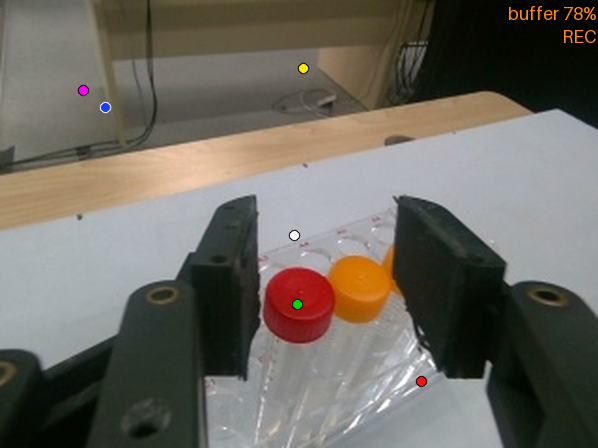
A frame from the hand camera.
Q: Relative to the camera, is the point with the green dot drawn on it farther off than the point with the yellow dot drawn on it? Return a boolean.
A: false
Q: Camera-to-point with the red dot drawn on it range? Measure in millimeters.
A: 240
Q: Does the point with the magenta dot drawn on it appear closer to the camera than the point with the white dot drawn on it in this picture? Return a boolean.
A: false
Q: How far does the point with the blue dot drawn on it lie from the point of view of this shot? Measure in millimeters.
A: 1760
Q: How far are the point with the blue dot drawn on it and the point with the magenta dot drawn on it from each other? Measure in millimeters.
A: 212
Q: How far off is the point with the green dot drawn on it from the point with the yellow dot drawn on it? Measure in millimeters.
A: 2399
